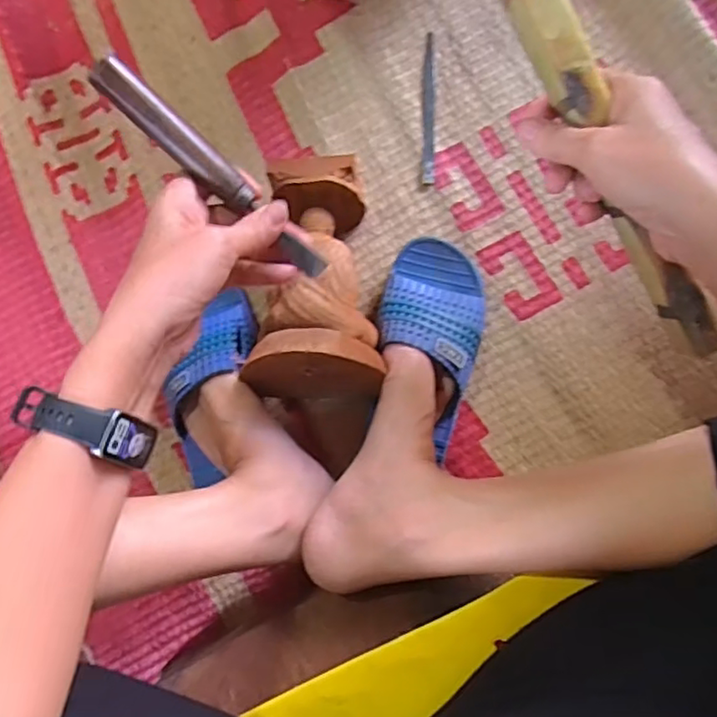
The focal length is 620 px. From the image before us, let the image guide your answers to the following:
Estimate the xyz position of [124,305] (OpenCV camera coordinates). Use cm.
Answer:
(-11.8, -2.7, 31.2)

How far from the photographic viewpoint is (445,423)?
513mm

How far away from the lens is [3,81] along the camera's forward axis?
1.924 feet

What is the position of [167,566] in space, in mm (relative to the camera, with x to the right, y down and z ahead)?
(-123, 134, 395)

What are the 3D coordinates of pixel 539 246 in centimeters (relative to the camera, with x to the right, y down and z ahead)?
(15.7, -9.8, 53.4)

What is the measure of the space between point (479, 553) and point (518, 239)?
0.900 ft

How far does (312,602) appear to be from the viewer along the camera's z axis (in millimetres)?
480

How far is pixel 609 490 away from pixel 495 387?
0.17 metres

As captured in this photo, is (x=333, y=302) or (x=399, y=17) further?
(x=399, y=17)

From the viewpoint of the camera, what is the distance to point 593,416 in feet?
1.69

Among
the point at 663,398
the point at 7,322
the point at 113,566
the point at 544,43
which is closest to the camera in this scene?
the point at 544,43

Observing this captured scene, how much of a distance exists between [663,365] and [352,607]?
1.051 ft

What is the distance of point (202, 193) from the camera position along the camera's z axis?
376 mm

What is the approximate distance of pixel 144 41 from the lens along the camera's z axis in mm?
589

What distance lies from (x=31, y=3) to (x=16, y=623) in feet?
1.92

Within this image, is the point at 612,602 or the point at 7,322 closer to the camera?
the point at 612,602

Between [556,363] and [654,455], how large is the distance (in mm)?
172

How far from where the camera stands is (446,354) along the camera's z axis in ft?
1.57

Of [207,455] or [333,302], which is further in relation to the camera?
[207,455]

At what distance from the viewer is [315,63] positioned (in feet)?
1.86

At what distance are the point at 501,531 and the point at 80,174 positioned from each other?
19.13 inches

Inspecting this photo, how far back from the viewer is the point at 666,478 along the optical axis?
0.35m

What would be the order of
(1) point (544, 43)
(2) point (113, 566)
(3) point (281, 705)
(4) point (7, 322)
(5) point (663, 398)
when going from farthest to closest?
(4) point (7, 322)
(5) point (663, 398)
(3) point (281, 705)
(2) point (113, 566)
(1) point (544, 43)
